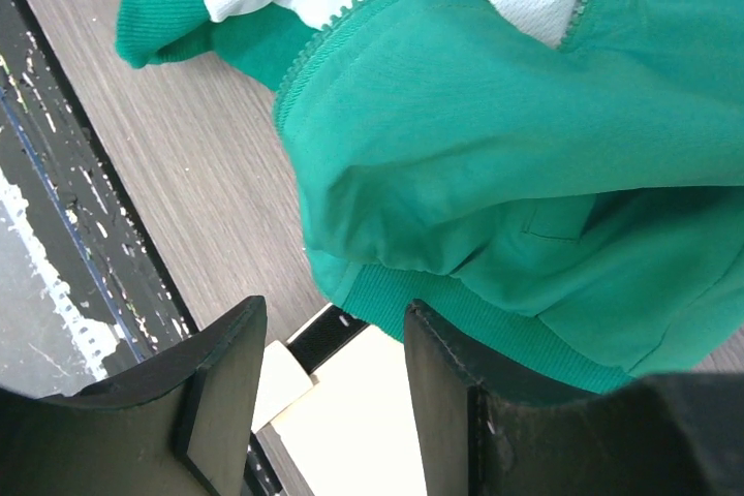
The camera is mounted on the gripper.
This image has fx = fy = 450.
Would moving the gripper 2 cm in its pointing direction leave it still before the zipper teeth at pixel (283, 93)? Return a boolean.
true
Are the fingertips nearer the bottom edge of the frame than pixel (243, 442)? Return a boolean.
false
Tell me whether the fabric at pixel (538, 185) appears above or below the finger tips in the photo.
above
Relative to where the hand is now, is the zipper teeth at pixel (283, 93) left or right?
left
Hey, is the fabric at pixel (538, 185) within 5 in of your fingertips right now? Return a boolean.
true
